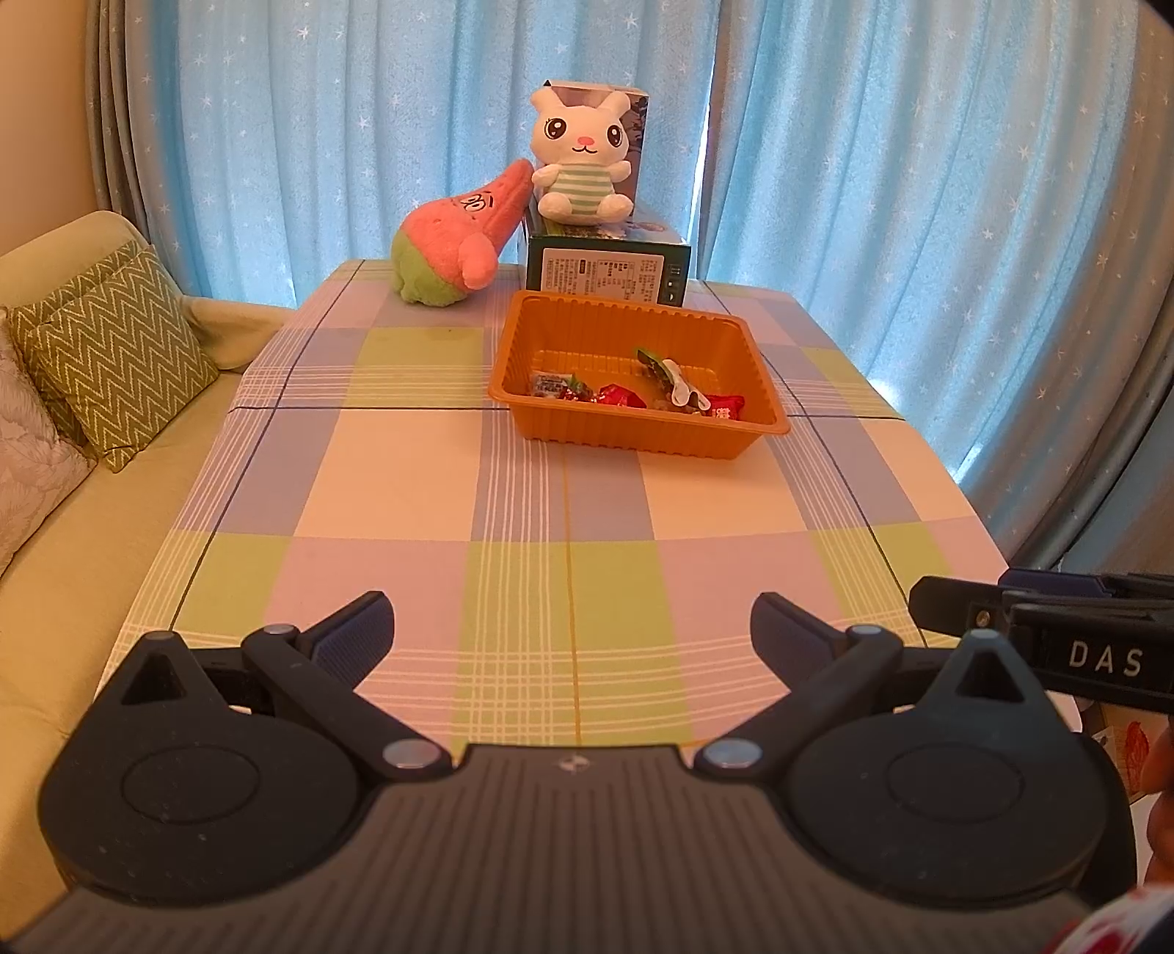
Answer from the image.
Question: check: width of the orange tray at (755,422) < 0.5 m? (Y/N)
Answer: Y

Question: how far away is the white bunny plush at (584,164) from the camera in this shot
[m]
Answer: 0.606

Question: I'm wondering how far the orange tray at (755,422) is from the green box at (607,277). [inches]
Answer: 10.9

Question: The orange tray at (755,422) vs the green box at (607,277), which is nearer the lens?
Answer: orange tray

